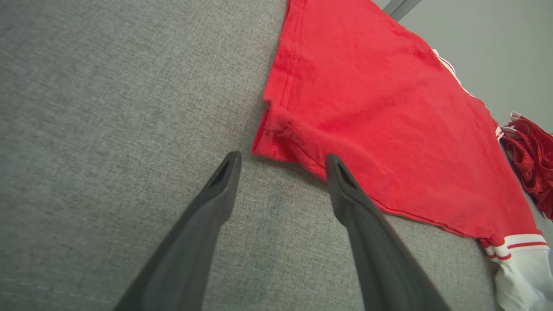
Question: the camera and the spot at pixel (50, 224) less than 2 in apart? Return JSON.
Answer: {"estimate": false}

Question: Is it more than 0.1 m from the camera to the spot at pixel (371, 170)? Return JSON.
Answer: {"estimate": true}

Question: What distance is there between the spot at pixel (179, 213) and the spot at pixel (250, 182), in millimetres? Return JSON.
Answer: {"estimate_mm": 37}

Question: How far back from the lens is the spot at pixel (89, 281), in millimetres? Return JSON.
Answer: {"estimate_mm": 77}

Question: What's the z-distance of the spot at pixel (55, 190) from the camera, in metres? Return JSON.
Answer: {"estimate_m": 0.079}

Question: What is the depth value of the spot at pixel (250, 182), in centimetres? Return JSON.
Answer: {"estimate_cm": 11.6}

